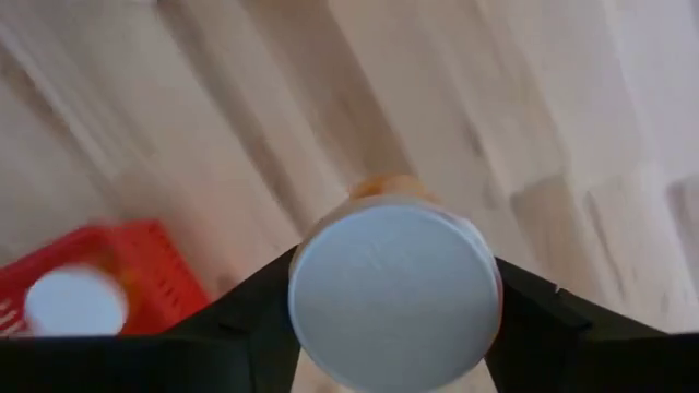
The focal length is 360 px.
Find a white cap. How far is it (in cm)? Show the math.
Location: (76, 306)
Edge pixels: (25, 301), (125, 299)
Apparent span = √((125 − 25)² + (301 − 299)²) = 100 px
Actual span ≈ 4.6 cm
Distance from the camera = focal length × actual span / apparent span = 360 × 4.6 / 100 = 16.6 cm
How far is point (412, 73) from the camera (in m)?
0.207
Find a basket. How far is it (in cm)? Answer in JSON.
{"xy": [137, 246], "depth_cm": 19.0}
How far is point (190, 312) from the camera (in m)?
0.213
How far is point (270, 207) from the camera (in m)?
0.229
